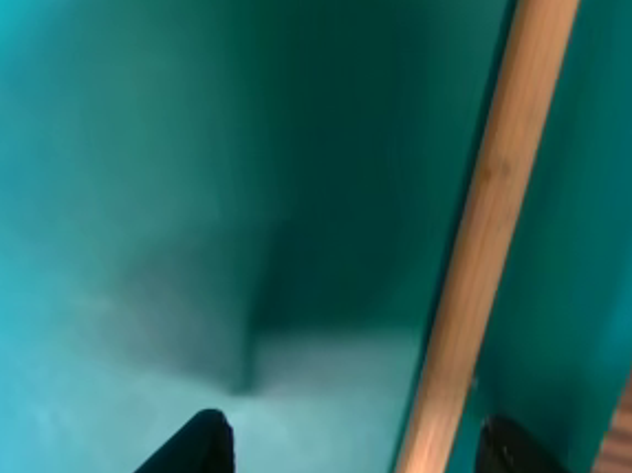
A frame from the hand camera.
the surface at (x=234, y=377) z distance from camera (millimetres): 110
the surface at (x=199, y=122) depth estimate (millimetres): 97
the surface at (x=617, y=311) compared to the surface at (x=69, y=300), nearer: surface at (x=617, y=311)
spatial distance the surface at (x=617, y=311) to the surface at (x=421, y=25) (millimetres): 44
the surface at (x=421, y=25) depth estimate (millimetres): 91
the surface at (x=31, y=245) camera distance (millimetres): 104
